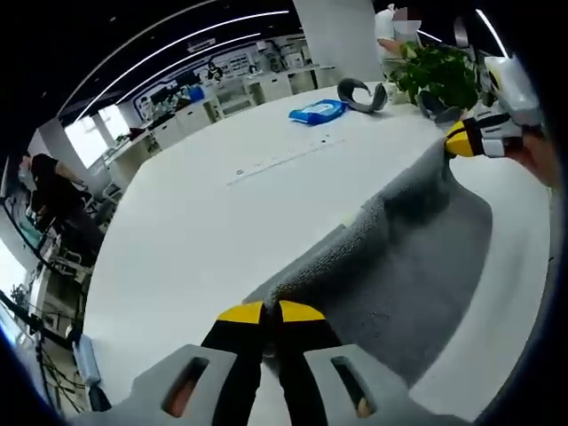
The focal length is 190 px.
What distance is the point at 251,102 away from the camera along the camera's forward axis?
2.19 m

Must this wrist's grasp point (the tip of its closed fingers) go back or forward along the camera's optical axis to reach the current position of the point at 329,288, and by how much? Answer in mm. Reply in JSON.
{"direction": "forward", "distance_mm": 42}

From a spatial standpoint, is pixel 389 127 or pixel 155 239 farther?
pixel 389 127

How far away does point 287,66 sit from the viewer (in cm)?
255.3

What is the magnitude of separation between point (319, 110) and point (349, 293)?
0.51 meters

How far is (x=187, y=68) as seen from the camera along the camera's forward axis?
3936 millimetres

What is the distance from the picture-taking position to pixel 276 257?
229 millimetres

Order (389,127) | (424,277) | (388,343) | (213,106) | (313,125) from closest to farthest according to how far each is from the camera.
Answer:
(388,343) < (424,277) < (389,127) < (313,125) < (213,106)

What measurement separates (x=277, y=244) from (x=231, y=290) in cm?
8.4

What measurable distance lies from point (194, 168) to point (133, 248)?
0.905ft

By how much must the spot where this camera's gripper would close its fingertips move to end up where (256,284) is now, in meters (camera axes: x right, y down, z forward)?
(-0.023, 0.030, 0.086)

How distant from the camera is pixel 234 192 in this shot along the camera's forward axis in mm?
346

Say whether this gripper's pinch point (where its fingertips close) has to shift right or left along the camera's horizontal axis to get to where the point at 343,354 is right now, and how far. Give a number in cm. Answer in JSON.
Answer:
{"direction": "right", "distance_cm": 2.8}

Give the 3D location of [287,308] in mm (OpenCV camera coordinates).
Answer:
(6, 50, 94)

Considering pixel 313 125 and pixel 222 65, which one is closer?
pixel 313 125

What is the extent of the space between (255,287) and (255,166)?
0.27 metres

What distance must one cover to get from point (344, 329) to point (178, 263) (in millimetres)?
250

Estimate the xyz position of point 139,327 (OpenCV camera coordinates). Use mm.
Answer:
(-210, 171, 190)

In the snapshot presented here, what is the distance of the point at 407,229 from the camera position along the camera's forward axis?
0.19 meters

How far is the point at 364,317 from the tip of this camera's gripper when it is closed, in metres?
0.10

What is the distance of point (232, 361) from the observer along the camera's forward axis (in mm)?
52

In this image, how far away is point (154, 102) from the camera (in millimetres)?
4091

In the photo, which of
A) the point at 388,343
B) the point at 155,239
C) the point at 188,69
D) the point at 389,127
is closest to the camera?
the point at 388,343

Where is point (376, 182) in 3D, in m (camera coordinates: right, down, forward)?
(0.160, -0.055, 0.271)

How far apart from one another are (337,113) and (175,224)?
1.720 feet

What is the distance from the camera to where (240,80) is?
201.0cm

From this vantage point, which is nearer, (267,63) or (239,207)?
(239,207)
